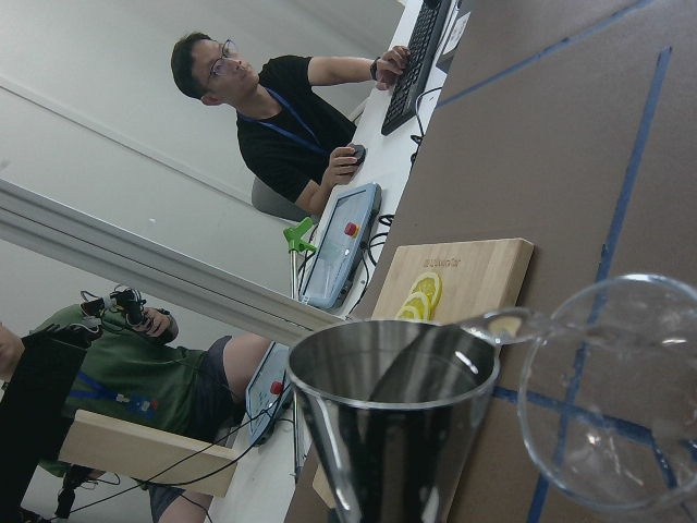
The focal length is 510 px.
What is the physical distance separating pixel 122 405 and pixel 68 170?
130.3 cm

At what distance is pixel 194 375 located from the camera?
5.261 feet

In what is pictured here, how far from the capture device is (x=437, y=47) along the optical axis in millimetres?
1209

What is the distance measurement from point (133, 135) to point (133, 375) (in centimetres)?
134.0

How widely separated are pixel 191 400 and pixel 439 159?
3.896 feet

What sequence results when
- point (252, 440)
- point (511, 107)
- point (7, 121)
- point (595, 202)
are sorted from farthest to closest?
point (7, 121) > point (252, 440) > point (511, 107) > point (595, 202)

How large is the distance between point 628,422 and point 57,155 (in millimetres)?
2529

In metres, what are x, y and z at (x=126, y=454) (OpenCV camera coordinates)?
(-0.516, 0.443, 1.175)

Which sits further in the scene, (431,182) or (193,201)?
(193,201)

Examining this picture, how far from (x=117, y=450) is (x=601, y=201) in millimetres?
1159

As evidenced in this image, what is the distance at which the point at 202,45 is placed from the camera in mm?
1517

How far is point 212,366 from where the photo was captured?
1559mm

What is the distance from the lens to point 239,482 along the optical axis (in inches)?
47.53

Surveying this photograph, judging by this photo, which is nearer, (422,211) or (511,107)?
(511,107)

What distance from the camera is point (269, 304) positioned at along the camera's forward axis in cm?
66.8

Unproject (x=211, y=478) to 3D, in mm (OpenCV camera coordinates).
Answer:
(-336, 526, 1241)

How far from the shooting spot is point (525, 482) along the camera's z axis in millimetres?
383

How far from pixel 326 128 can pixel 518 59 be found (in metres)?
1.157

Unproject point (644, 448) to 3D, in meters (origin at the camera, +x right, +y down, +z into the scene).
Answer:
(0.185, 0.115, 0.317)

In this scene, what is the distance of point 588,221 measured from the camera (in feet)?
1.421

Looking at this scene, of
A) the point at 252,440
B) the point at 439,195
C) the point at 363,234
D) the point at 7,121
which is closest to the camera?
the point at 439,195

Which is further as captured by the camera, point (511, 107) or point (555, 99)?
point (511, 107)

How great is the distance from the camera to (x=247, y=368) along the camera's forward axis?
1.485 metres
